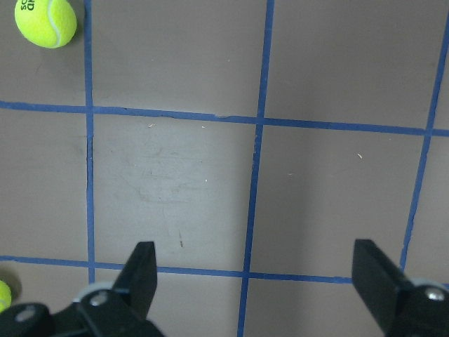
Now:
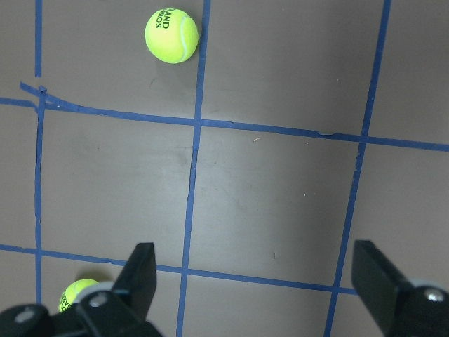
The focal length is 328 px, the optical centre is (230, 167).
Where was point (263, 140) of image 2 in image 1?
[159, 126]
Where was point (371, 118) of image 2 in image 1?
[266, 99]
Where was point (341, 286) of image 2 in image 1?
[251, 270]
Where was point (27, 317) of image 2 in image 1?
on the gripper
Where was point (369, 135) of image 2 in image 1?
[265, 116]
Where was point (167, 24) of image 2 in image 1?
[32, 6]
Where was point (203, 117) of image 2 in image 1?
[94, 104]
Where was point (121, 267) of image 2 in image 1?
[24, 264]
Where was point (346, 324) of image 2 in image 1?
[260, 309]
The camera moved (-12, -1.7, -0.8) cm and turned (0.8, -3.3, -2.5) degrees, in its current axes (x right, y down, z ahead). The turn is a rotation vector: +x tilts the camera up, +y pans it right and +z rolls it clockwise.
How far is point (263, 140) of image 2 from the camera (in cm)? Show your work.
Same point in image 1: (159, 126)
Lens distortion: small
Corrected for the turn = (159, 126) rotated by (-0.8, 3.3, 2.5) degrees = (180, 128)
Shift in x = 180 - 263 = -83 px
Pixels from centre = 180 - 230 = -50 px
Depth = (focal length * move right - pixels from centre * move ahead) / shift = (328 * (-12) - (-50) * (-0.8)) / (-83) = (-3936 - 40) / (-83) = -3976 / (-83) = 47.9 cm
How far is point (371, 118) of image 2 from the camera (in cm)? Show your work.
Same point in image 1: (266, 99)
Lens distortion: small
Corrected for the turn = (266, 99) rotated by (-0.8, 3.3, 2.5) degrees = (288, 105)
Shift in x = 288 - 371 = -83 px
Pixels from centre = 288 - 230 = 58 px
Depth = (focal length * move right - pixels from centre * move ahead) / shift = (328 * (-12) - 58 * (-0.8)) / (-83) = (-3936 - (-46.4)) / (-83) = -3889.6 / (-83) = 46.9 cm
